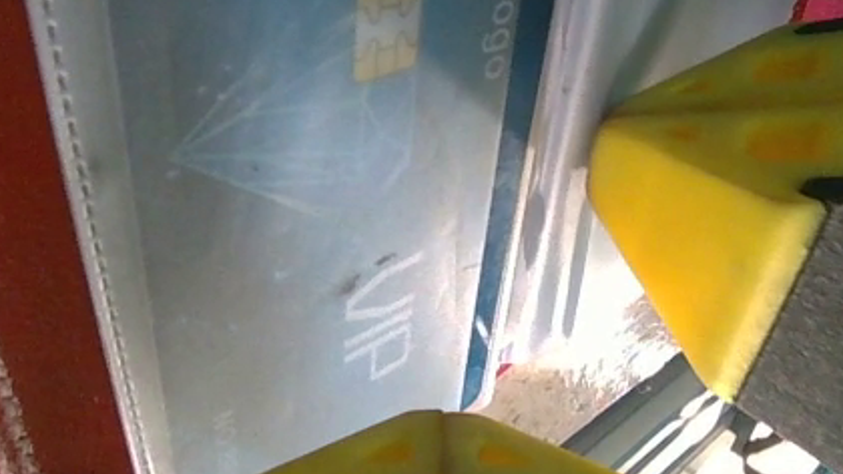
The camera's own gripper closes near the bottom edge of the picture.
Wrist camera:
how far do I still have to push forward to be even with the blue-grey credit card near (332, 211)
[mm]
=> 9 mm.
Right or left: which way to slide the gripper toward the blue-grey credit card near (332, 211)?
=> Left.
